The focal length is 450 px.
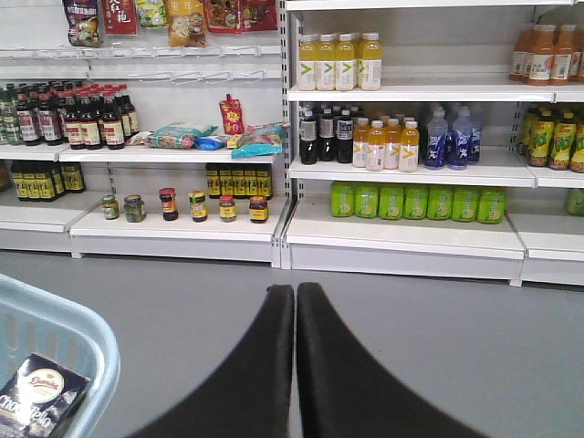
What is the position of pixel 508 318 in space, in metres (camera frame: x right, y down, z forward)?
(0.745, 0.394, 1.553)

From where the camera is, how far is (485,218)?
1825 mm

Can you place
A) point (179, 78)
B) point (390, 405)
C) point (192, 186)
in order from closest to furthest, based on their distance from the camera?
point (390, 405), point (179, 78), point (192, 186)

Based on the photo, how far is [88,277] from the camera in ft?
6.156

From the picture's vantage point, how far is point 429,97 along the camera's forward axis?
1555 millimetres

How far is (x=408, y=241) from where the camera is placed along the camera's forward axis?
1735 mm

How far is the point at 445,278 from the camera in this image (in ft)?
5.808

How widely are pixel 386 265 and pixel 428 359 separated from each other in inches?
17.79

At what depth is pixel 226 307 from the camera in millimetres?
1662

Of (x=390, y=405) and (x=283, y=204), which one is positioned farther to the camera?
(x=283, y=204)

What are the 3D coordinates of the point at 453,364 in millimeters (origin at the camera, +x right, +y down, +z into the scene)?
(494, 487, 1373)

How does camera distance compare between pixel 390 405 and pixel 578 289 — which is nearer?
pixel 390 405

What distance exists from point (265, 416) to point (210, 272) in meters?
1.863

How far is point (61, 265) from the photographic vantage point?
6.466 ft

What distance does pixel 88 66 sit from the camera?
204.9 cm

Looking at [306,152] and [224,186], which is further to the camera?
[224,186]

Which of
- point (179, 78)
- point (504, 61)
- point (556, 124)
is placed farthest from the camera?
point (179, 78)

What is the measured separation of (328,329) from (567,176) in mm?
1801

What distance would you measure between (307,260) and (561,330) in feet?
2.978

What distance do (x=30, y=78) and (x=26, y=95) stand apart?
0.578 ft

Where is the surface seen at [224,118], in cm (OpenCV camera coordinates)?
(-30.2, -38.8, 203.1)

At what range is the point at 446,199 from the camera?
182.4cm

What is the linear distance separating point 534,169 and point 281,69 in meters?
1.073
